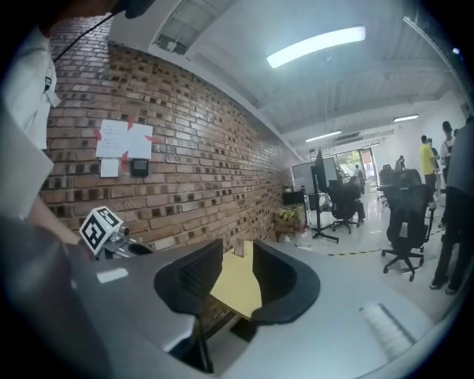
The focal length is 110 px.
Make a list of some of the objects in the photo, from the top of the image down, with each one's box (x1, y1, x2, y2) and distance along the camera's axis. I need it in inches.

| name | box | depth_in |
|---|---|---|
| black monitor | [311, 149, 327, 192] | 69.2 |
| whiteboard | [323, 157, 338, 187] | 96.8 |
| whiteboard | [293, 162, 315, 194] | 116.4 |
| black monitor stand | [311, 192, 339, 244] | 75.2 |
| cardboard box | [273, 204, 306, 232] | 58.5 |
| small brown box | [234, 238, 245, 258] | 30.9 |

